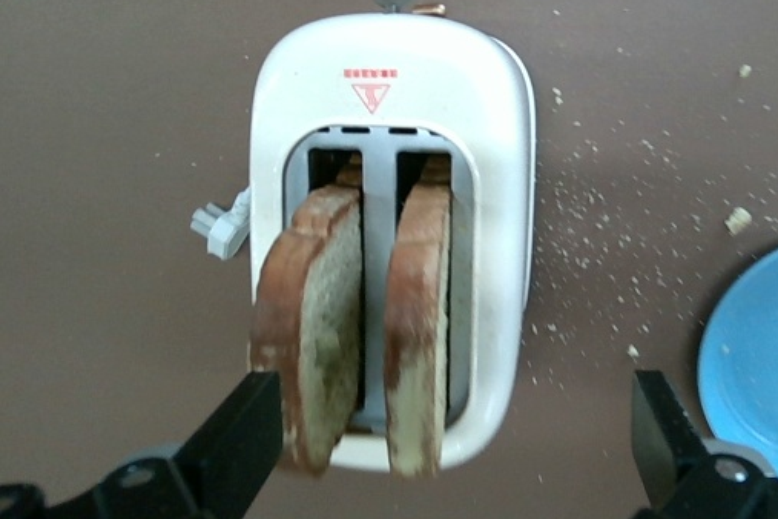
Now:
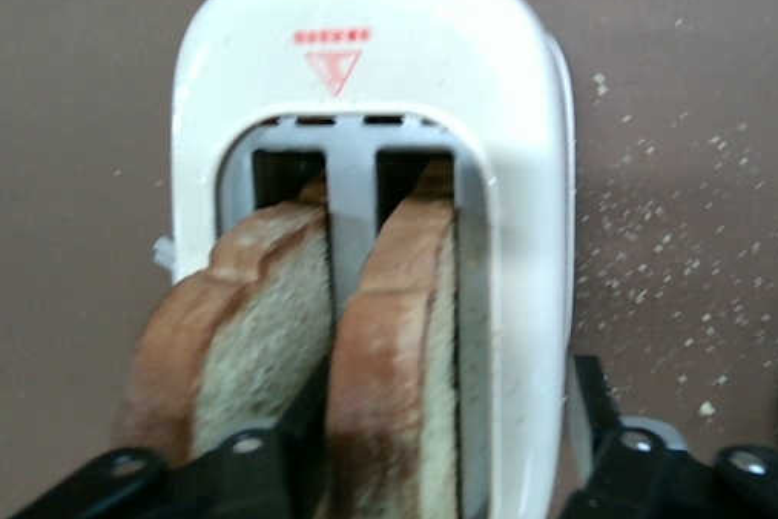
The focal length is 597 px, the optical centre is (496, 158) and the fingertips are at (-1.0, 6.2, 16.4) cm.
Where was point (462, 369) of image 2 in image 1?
[452, 302]
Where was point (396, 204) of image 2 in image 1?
[410, 188]
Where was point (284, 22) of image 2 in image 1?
[337, 62]
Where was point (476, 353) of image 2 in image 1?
[462, 290]
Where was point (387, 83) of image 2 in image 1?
[407, 106]
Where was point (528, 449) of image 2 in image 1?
[496, 356]
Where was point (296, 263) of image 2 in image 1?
[345, 226]
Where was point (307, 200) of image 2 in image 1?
[343, 183]
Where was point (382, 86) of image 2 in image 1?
[404, 108]
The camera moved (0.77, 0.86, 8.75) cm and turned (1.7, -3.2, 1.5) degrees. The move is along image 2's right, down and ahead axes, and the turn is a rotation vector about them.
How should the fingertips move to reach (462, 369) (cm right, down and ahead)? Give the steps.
Match in image 1: (452, 302)
Lens distortion: small
Corrected for the turn = (452, 302) rotated by (-1.7, 3.2, -1.5) degrees = (489, 321)
Shift in y = 321 - 369 = -48 px
Pixels from centre = 321 - 158 = 163 px
Depth = (focal length × move down - pixels from centre × move ahead) / shift = (597 × 0.86 - 163 × 8.75) / (-48) = (513.42 - 1426.25) / (-48) = -912.83 / (-48) = 19.0 cm
Right of the camera = (x - centre x) × depth / focal length = (462 - 496) × 19.0 / 597 = -1.1 cm
Down from the camera = (y - centre y) × depth / focal length = (369 - 158) × 19.0 / 597 = 6.7 cm
From the fingertips = (right, down, depth) - fingertips = (-1.1, 6.7, 19.0) - (-1.0, 6.2, 16.4) = (-0.1, 0.5, 2.6) cm
Between the fingers? no
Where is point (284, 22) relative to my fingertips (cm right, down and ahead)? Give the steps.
Match in image 1: (337, 62)
Lens distortion: small
Corrected for the turn = (337, 62) rotated by (-1.7, 3.2, -1.5) degrees = (371, 85)
Shift in x = 371 - 284 = 87 px
Pixels from centre = 371 - 496 = -125 px
Depth = (focal length × move right - pixels from centre × move ahead) / shift = (597 × 0.77 - (-125) × 8.75) / 87 = (459.69 - (-1093.75)) / 87 = 1553.44 / 87 = 17.9 cm
Right of the camera = (x - centre x) × depth / focal length = (284 - 496) × 17.9 / 597 = -6.4 cm
Down from the camera = (y - centre y) × depth / focal length = (22 - 158) × 17.9 / 597 = -4.1 cm
From the fingertips = (right, down, depth) - fingertips = (-6.4, -4.1, 17.9) - (-1.0, 6.2, 16.4) = (-5.4, -10.3, 1.5) cm
Between the fingers? no
